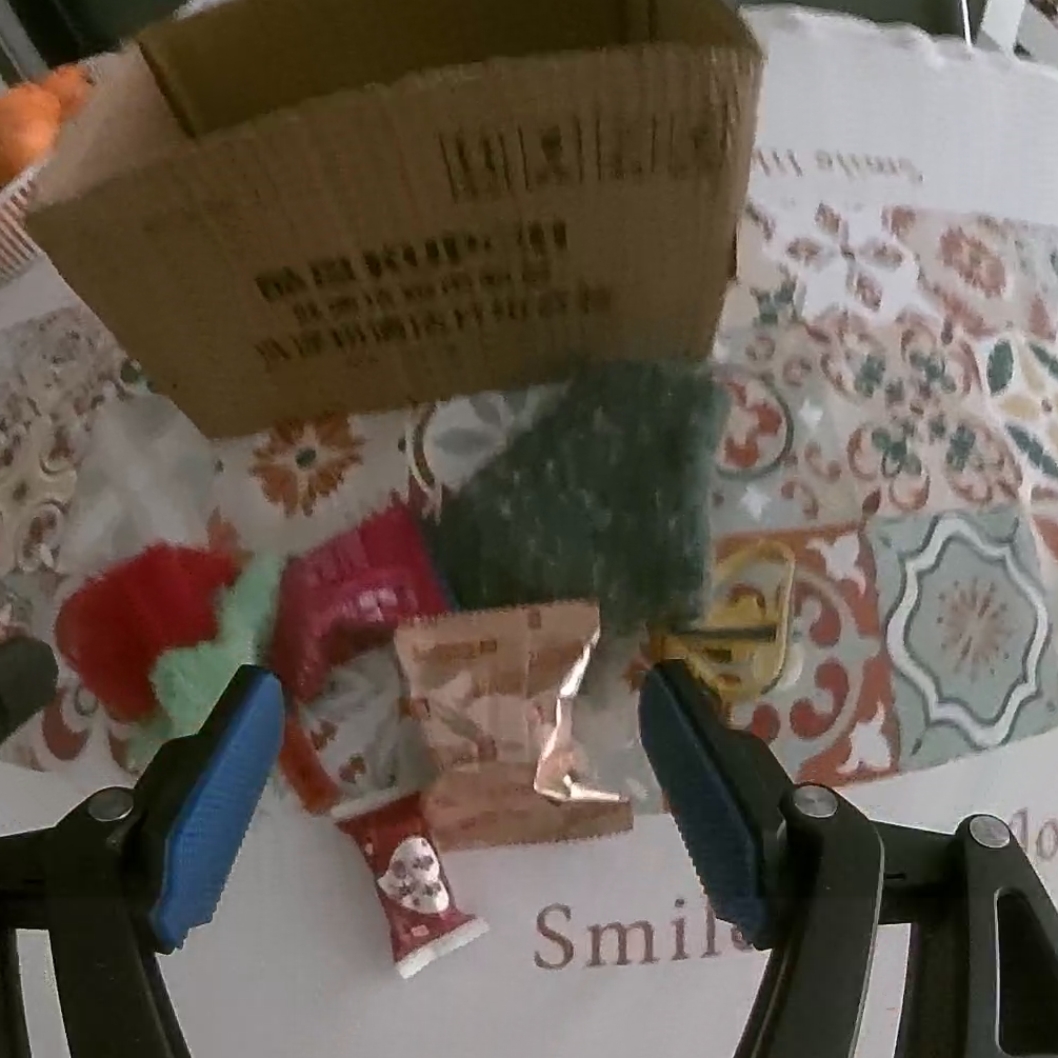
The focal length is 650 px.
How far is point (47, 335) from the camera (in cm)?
36.6
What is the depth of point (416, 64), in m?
0.26
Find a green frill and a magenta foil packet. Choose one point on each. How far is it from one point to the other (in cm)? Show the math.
Green frill: at (206, 673), depth ≈ 18.7 cm
Magenta foil packet: at (348, 605), depth ≈ 22.0 cm
Gap across the image ≈ 4.4 cm
Depth gap = 22.0 − 18.7 = 3.3 cm
Total distance = √(gap across the image² + depth gap²) = √(4.4² + 3.3²) = 5.5 cm
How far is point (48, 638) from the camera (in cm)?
26.9
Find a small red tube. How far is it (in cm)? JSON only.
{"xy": [411, 882], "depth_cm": 18.5}
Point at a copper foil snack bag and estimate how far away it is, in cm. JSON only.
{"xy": [502, 714], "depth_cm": 18.5}
